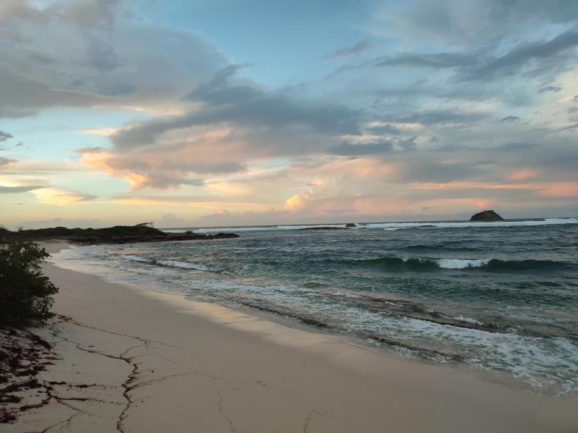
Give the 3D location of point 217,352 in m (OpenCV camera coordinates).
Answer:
(-1.35, 2.57, 5.94)

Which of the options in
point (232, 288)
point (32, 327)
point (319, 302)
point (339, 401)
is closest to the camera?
point (339, 401)

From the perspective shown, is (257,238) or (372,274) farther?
(257,238)

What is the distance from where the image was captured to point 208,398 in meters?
4.14

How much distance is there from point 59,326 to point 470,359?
8.18 m

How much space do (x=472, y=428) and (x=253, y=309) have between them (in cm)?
690

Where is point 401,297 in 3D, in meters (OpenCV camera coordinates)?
(4.15, 2.96, 11.57)

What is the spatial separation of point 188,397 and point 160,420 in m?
0.58

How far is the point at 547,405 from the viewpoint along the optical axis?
4.48 meters

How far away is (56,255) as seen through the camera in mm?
27844

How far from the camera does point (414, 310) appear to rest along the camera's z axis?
9.76 meters

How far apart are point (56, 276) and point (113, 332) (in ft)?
32.7

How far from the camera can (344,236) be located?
5266 centimetres

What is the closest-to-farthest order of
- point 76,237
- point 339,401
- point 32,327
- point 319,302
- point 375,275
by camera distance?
1. point 339,401
2. point 32,327
3. point 319,302
4. point 375,275
5. point 76,237

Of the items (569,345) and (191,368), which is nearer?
(191,368)

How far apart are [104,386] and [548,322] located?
1018 centimetres

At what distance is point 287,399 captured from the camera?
14.1ft

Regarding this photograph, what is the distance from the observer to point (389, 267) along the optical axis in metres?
18.8

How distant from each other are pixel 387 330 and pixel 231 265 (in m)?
14.8

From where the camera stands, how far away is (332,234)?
212ft

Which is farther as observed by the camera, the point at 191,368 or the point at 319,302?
the point at 319,302

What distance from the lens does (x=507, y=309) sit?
9703mm

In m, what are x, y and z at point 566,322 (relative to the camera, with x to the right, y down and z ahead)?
(7.32, 2.79, 8.31)
